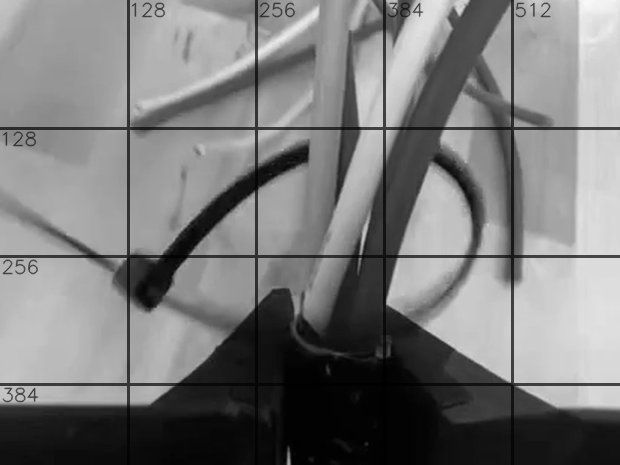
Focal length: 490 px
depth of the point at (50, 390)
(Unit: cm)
The camera sees the point at (50, 390) at a depth of 13.7 cm.
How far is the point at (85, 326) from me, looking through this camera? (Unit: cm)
The point at (85, 326) sits 14.6 cm from the camera.
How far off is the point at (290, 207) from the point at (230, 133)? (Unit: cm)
The direct distance between the point at (230, 133) and the point at (290, 207) works out to 3.8 cm.
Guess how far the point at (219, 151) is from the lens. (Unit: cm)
The scene depth at the point at (219, 151) is 18.0 cm.
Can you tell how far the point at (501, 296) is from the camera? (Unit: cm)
The point at (501, 296) has a depth from the camera of 18.2 cm.
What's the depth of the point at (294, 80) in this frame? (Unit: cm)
From the lens, the point at (294, 80) is about 20.1 cm away.
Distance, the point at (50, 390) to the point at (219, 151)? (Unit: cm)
The 3D distance between the point at (50, 390) and the point at (219, 151) comes to 9.8 cm.
